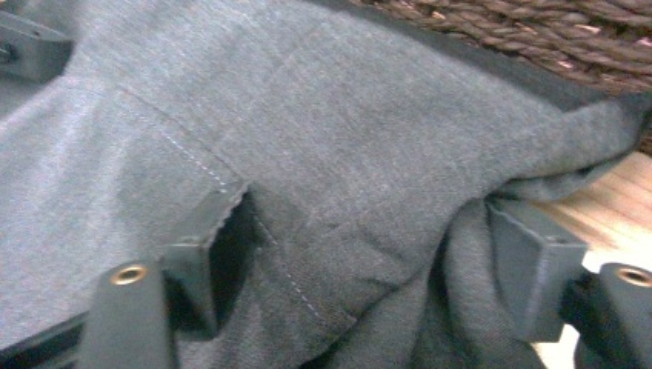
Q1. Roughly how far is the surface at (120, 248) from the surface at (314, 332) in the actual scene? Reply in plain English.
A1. Measured point to point, the surface at (120, 248) and the surface at (314, 332) are 8.0 cm apart.

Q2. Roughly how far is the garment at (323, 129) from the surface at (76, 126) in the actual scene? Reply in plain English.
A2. Measured point to point, the garment at (323, 129) and the surface at (76, 126) are 13.3 cm apart.

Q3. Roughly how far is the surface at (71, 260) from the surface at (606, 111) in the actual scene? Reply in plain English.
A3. Measured point to point, the surface at (71, 260) and the surface at (606, 111) are 17.7 cm apart.

